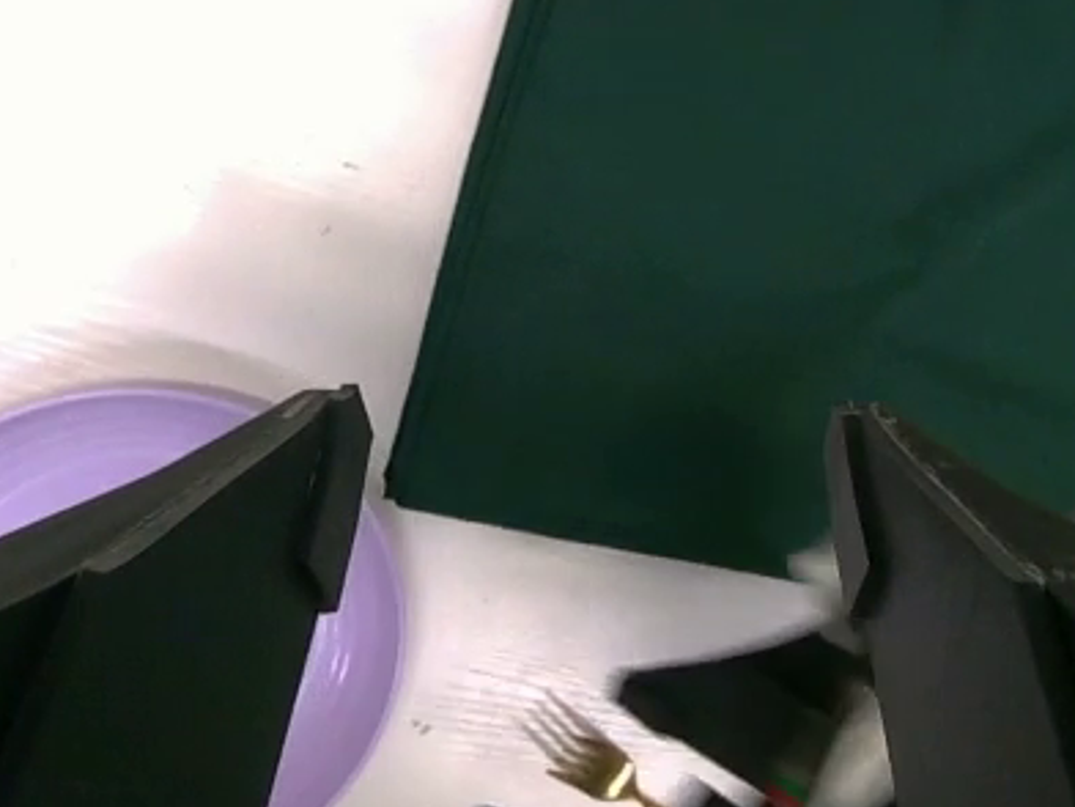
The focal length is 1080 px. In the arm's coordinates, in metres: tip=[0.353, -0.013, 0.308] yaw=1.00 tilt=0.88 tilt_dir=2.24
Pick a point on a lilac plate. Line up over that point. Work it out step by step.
Lilac plate: pixel (45, 457)
Going straight down, the gripper lands at: (345, 296)
Offset right in the picture ≈ -0.107 m
Offset up in the picture ≈ -0.057 m
Picture right, in the arm's axes = (cos(yaw), sin(yaw)) = (cos(1.00), sin(1.00)) = (0.540, 0.841)
Picture up, in the arm's axes = (-sin(yaw), cos(yaw)) = (-0.841, 0.540)
Move = offset right × picture right + offset up × picture up = -0.107 × (0.540, 0.841) + (-0.057) × (-0.841, 0.540) = (-0.010, -0.121) m
Target = tip + move = (0.353, -0.013) + (-0.010, -0.121) = (0.343, -0.134) m
Distance to move = √((-0.010)² + (-0.121)²) = 0.121 m
Lined up before moving (within 0.02 m)? 0.121 ≥ 0.02, so no
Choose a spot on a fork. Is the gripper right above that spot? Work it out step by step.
Fork: pixel (588, 758)
Going straight down, the gripper lands at: (345, 296)
Offset right in the picture ≈ 0.104 m
Offset up in the picture ≈ -0.209 m
Picture right, in the arm's axes = (cos(yaw), sin(yaw)) = (cos(1.00), sin(1.00)) = (0.540, 0.841)
Picture up, in the arm's axes = (-sin(yaw), cos(yaw)) = (-0.841, 0.540)
Move = offset right × picture right + offset up × picture up = 0.104 × (0.540, 0.841) + (-0.209) × (-0.841, 0.540) = (0.232, -0.025) m
Target = tip + move = (0.353, -0.013) + (0.232, -0.025) = (0.585, -0.038) m
Distance to move = √(0.232² + (-0.025)²) = 0.233 m
Lined up (within 0.02 m)? 0.233 ≥ 0.02, so no
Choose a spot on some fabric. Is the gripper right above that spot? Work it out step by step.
Fabric: pixel (873, 111)
Going straight down, the gripper lands at: (345, 296)
Offset right in the picture ≈ 0.228 m
Offset up in the picture ≈ 0.081 m
Picture right, in the arm's axes = (cos(yaw), sin(yaw)) = (cos(1.00), sin(1.00)) = (0.540, 0.841)
Picture up, in the arm's axes = (-sin(yaw), cos(yaw)) = (-0.841, 0.540)
Move = offset right × picture right + offset up × picture up = 0.228 × (0.540, 0.841) + 0.081 × (-0.841, 0.540) = (0.055, 0.235) m
Target = tip + move = (0.353, -0.013) + (0.055, 0.235) = (0.408, 0.222) m
Distance to move = √(0.055² + 0.235²) = 0.241 m
Lined up (within 0.02 m)? 0.241 ≥ 0.02, so no
